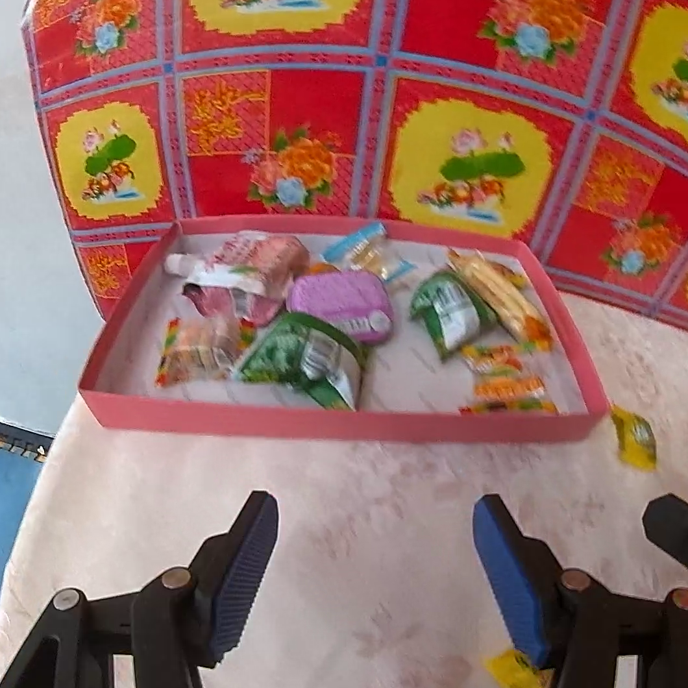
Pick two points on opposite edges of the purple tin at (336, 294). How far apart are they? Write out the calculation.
Physical size ≈ 6.0 cm
Edge pixels: (298, 277), (393, 320)
Apparent size = √((393 − 298)² + (320 − 277)²) = 104 px
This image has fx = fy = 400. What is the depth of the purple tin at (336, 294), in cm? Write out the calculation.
Depth = focal length × physical size ÷ apparent size = 400 × 6.0 ÷ 104 = 23.1 cm
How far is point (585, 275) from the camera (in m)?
0.304
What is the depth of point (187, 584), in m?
0.071
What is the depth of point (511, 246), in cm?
29.0
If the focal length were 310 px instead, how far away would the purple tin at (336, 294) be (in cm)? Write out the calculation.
Depth = focal length × physical size ÷ apparent size = 310 × 6.0 ÷ 104 = 17.9 cm
